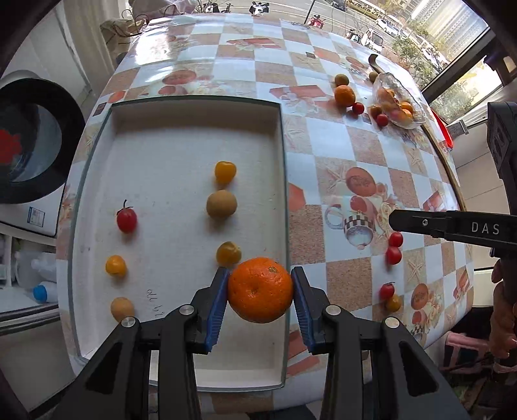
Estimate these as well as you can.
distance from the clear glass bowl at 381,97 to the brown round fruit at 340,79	0.079 metres
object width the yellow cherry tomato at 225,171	0.020 metres
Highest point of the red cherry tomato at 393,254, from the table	0.019 metres
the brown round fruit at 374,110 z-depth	0.265 metres
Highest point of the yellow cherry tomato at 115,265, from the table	0.025 metres
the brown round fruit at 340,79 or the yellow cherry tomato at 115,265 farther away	the brown round fruit
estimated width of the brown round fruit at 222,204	0.027 metres
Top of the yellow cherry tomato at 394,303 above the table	0.019 metres
